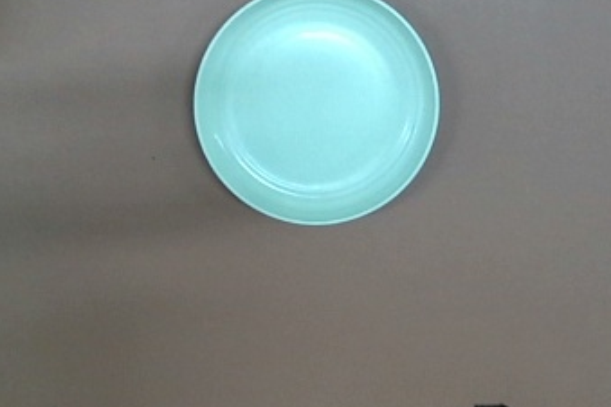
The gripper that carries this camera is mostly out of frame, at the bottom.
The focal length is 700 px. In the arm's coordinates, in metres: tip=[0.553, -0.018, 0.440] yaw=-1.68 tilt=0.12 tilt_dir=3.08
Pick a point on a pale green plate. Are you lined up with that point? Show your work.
Pale green plate: at (318, 105)
Going straight down, the gripper lands at: (304, 98)
Gap right in the image ~ 0.011 m
Gap up in the image ~ -0.006 m
Image right, in the arm's axes = (cos(yaw), sin(yaw)) = (cos(-1.68), sin(-1.68)) = (-0.109, -0.994)
Image up, in the arm's axes = (-sin(yaw), cos(yaw)) = (0.994, -0.109)
Move = gap right * image right + gap up * image up = 0.011 * (-0.109, -0.994) + (-0.006) * (0.994, -0.109) = (-0.007, -0.010) m
New position = tip + move = (0.553, -0.018) + (-0.007, -0.010) = (0.546, -0.028) m
Length of the move = sqrt((-0.007)**2 + (-0.010)**2) = 0.012 m
Lined up (within 0.02 m)? 0.012 < 0.02, so yes
